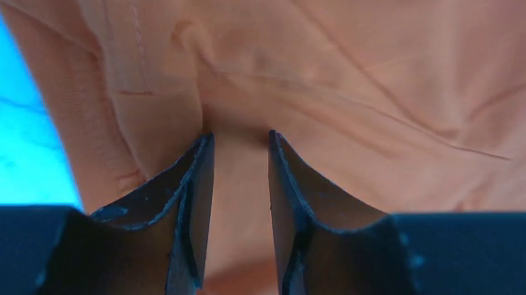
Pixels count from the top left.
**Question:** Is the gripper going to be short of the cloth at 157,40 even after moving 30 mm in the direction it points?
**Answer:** no

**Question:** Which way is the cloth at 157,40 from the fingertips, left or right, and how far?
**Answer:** 1.1 in to the left

